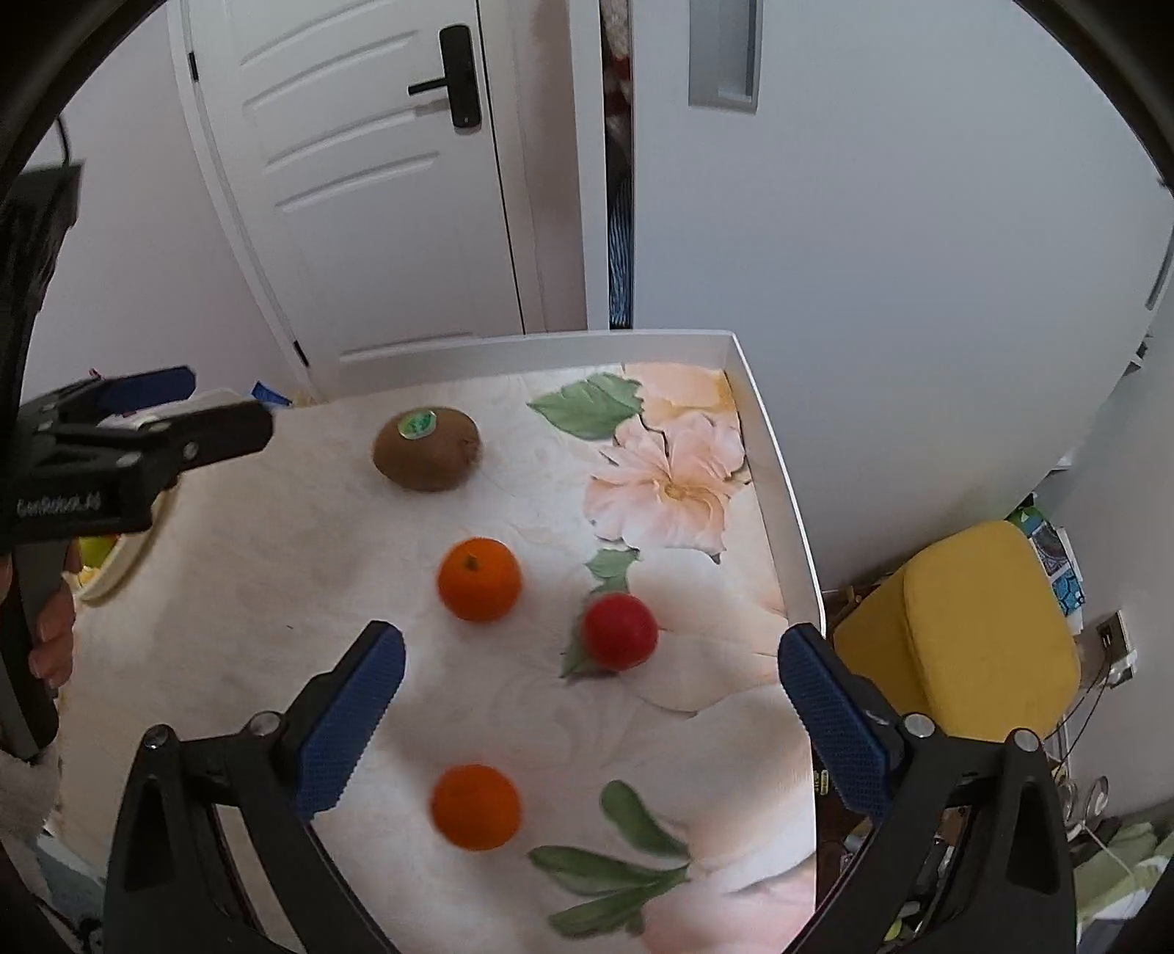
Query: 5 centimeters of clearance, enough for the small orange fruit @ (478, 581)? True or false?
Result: true
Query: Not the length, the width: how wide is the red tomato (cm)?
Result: 3.0 centimeters
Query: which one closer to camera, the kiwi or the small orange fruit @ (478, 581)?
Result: the small orange fruit
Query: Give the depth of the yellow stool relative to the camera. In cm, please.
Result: 46.0 centimeters
